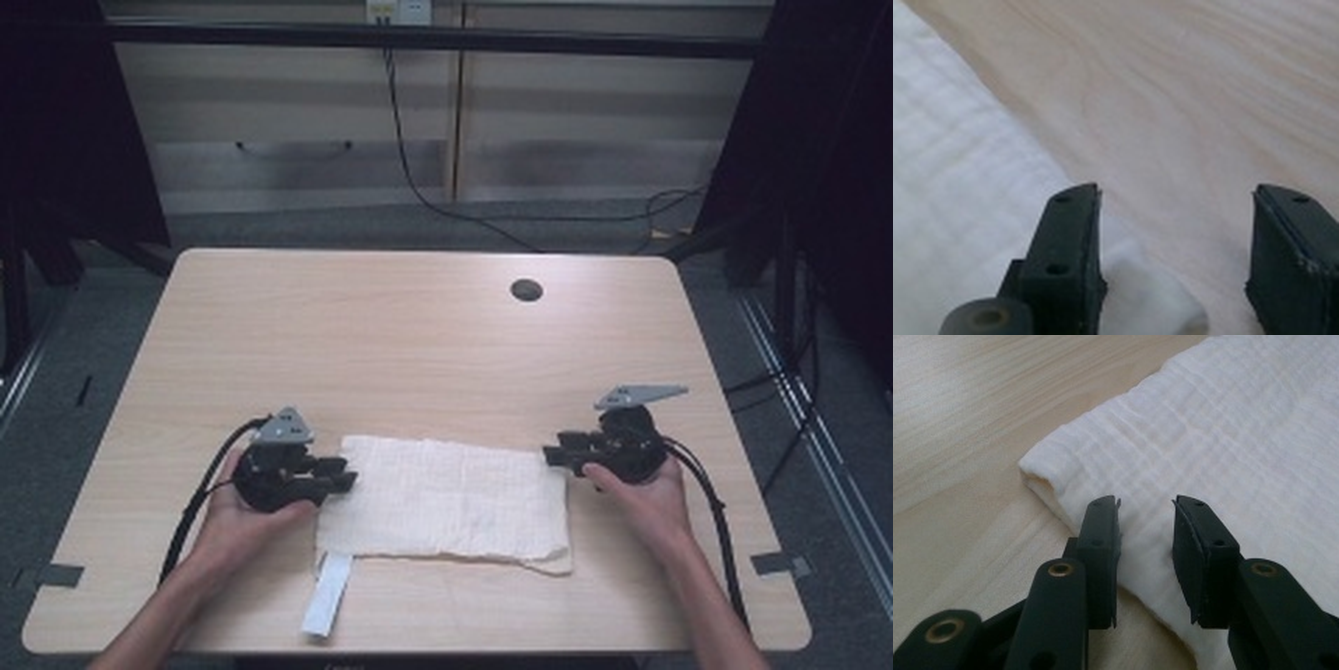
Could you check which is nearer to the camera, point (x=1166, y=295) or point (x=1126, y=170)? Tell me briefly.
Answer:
It's point (x=1166, y=295).
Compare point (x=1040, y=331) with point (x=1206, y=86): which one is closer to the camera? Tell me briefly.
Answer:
Point (x=1040, y=331).
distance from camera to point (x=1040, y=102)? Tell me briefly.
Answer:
That's 16.3 cm.
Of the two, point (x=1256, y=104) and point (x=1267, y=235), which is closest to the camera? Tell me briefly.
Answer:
The nearer one is point (x=1267, y=235).
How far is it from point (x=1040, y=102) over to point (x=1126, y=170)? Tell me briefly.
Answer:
Close to 3.8 cm.
